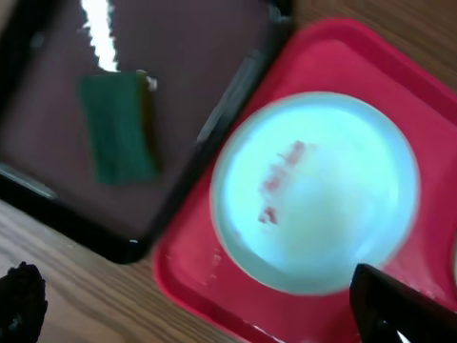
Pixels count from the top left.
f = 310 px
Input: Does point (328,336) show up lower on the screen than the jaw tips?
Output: Yes
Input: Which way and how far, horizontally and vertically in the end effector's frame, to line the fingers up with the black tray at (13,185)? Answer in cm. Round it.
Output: Left 17 cm / down 7 cm
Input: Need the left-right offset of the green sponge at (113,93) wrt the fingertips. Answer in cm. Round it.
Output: Left 7 cm
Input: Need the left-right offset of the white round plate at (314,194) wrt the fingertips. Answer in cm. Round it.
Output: Right 11 cm
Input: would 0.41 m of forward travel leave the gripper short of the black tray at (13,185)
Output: No
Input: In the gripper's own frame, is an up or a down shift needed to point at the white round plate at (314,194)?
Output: Down
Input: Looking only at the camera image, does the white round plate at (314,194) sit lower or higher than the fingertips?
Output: Higher
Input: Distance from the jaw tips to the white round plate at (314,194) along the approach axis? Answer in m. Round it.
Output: 0.19 m
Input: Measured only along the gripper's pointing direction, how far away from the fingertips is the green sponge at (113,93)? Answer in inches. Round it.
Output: 7 in
